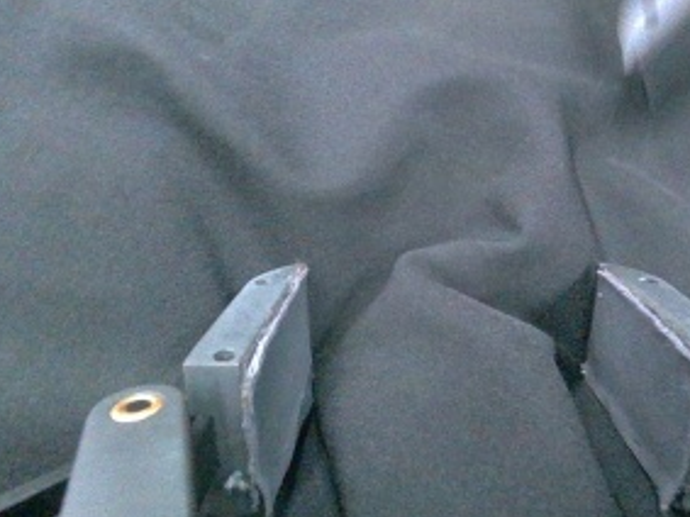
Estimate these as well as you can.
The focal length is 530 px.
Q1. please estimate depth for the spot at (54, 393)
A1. I'd say 9.8 cm.

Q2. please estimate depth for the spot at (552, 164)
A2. I'd say 12.1 cm.

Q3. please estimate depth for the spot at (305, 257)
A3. I'd say 11.8 cm.

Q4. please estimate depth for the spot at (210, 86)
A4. I'd say 14.9 cm.

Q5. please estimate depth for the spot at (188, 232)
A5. I'd say 11.9 cm.

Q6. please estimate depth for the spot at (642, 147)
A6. I'd say 13.9 cm.

